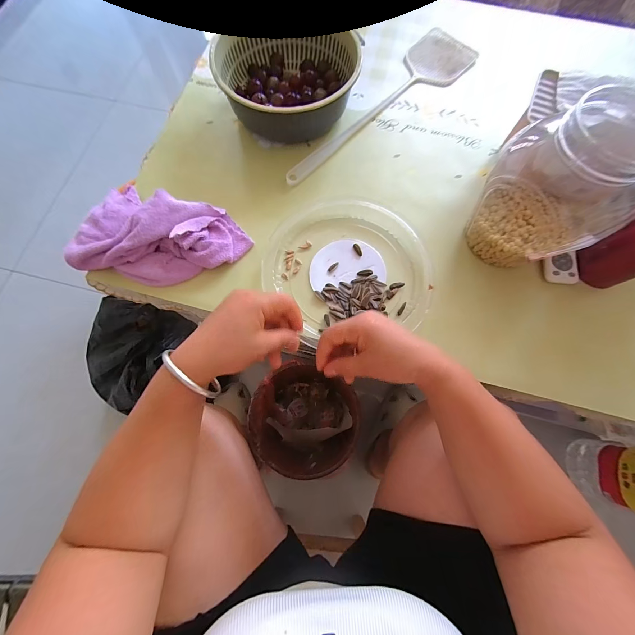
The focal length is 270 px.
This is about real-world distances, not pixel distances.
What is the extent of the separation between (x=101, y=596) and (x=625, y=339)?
25.30 inches

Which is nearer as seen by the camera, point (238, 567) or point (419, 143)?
point (238, 567)

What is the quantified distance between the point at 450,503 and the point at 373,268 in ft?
1.007

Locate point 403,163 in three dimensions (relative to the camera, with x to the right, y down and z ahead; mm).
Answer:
(142, -254, 451)

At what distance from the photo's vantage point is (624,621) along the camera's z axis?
0.607ft

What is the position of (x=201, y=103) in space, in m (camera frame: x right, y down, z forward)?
(-0.206, -0.379, 0.486)

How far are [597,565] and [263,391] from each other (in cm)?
49.4

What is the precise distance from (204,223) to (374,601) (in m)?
0.466

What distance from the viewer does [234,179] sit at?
1.447ft

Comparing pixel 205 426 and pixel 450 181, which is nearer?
pixel 205 426

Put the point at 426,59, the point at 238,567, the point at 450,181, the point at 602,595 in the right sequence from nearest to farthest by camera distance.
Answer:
the point at 602,595
the point at 238,567
the point at 450,181
the point at 426,59

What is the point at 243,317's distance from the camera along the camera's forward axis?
10.06 inches

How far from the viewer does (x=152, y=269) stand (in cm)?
38.1

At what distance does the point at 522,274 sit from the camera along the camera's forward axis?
15.55 inches

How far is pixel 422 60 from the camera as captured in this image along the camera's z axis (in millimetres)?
516

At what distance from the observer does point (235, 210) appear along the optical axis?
42.3 centimetres

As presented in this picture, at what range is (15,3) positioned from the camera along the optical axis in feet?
4.503

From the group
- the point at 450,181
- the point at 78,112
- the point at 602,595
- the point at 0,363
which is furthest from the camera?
the point at 78,112

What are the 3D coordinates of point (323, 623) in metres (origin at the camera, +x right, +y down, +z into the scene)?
(0.005, 0.266, 0.238)

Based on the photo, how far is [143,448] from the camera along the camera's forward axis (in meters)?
0.244

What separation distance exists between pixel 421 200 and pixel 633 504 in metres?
0.812

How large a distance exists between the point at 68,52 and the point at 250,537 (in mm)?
2512

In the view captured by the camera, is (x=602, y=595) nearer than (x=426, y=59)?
Yes
